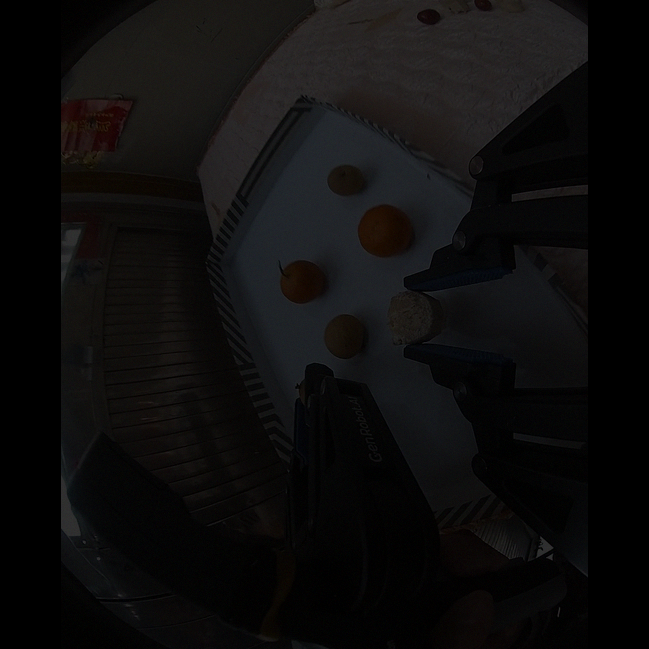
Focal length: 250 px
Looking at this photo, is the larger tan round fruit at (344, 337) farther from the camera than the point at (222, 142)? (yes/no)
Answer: No.
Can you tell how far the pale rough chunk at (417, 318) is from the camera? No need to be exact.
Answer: 110 millimetres.
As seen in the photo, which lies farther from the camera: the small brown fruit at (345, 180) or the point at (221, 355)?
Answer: The point at (221, 355).
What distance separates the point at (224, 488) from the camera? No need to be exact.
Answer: 250 millimetres.
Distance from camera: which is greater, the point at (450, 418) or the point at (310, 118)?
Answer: The point at (310, 118).
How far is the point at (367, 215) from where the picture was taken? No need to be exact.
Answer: 134 millimetres.
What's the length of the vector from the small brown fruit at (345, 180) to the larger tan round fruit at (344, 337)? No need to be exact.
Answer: 104 millimetres.
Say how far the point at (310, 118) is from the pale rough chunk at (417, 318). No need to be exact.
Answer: 219 millimetres.
